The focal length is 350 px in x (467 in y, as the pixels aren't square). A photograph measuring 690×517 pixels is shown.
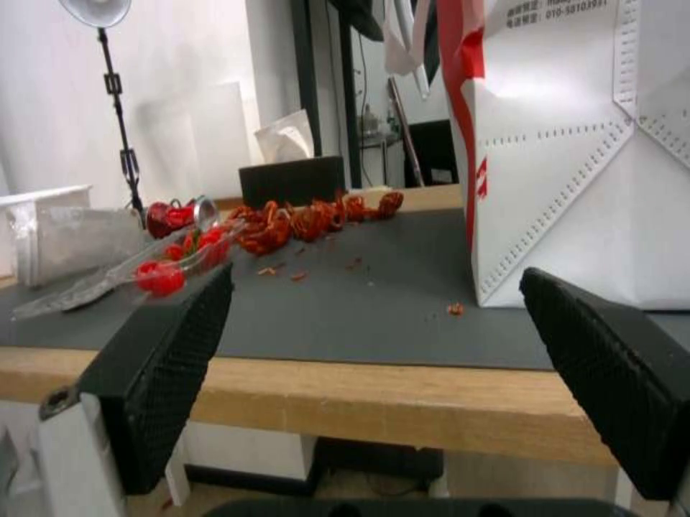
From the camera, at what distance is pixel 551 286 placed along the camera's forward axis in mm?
104

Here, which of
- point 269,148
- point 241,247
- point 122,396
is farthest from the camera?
point 269,148

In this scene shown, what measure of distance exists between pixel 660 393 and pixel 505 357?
14.7 cm

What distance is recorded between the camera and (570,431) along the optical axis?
167 mm

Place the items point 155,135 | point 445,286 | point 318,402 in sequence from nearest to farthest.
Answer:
point 318,402 < point 445,286 < point 155,135

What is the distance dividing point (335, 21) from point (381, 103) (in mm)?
1603

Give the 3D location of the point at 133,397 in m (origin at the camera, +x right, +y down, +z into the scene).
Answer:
(-0.044, 0.021, 0.072)

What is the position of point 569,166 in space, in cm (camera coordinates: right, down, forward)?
(14.9, -4.7, 23.2)

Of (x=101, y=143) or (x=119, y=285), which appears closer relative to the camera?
(x=119, y=285)

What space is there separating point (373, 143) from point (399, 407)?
72.81 inches

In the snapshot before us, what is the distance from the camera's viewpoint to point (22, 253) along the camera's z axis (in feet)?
1.498

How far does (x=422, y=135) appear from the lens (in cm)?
281.8

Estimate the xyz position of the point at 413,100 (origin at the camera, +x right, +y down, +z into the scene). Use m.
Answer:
(0.543, -0.968, 2.812)

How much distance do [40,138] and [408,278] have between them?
4.266 feet

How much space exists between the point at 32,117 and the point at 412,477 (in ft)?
4.844

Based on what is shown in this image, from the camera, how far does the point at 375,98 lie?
107.60 inches

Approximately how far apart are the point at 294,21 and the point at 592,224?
36.26 inches

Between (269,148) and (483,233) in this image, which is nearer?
(483,233)

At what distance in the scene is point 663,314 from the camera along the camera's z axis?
228 millimetres

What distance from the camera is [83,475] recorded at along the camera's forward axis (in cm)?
6.2

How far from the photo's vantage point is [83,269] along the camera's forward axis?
0.529 m

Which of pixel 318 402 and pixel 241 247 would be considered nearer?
pixel 318 402

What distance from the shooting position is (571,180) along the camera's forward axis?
23.4cm
